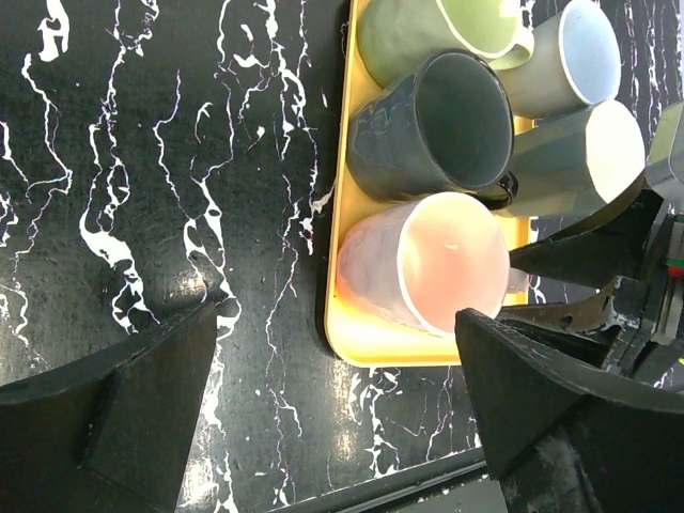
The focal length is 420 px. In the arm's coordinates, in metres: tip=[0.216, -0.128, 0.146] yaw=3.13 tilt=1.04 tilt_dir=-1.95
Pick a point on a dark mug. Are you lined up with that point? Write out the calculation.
Dark mug: pixel (435, 134)
Where the gripper would land if it went straight down: (226, 301)
Offset right in the image ≈ 0.154 m
Offset up in the image ≈ 0.135 m
Image right, in the arm's axes = (cos(yaw), sin(yaw)) = (cos(3.13), sin(3.13)) = (-1.000, 0.012)
Image up, in the arm's axes = (-sin(yaw), cos(yaw)) = (-0.012, -1.000)
Move = offset right · image right + offset up · image up = 0.154 · (-1.000, 0.012) + 0.135 · (-0.012, -1.000) = (-0.156, -0.133) m
New position = tip + move = (0.216, -0.128) + (-0.156, -0.133) = (0.060, -0.261) m
Length of the move = √((-0.156)² + (-0.133)²) = 0.205 m
Lined up (within 0.02 m)? 0.205 ≥ 0.02, so no
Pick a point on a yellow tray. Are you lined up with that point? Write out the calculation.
Yellow tray: pixel (361, 339)
Where the gripper would land if it went straight down: (226, 301)
Offset right in the image ≈ 0.102 m
Offset up in the image ≈ -0.029 m
Image right, in the arm's axes = (cos(yaw), sin(yaw)) = (cos(3.13), sin(3.13)) = (-1.000, 0.012)
Image up, in the arm's axes = (-sin(yaw), cos(yaw)) = (-0.012, -1.000)
Move = offset right · image right + offset up · image up = 0.102 · (-1.000, 0.012) + (-0.029) · (-0.012, -1.000) = (-0.102, 0.030) m
New position = tip + move = (0.216, -0.128) + (-0.102, 0.030) = (0.114, -0.098) m
Length of the move = √((-0.102)² + 0.030²) = 0.106 m
Lined up (within 0.02 m)? 0.106 ≥ 0.02, so no
